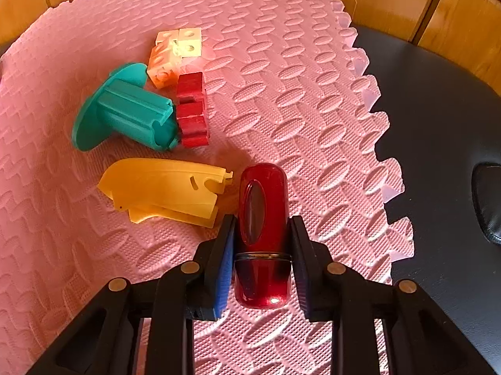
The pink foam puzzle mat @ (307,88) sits 19 cm from the camera.
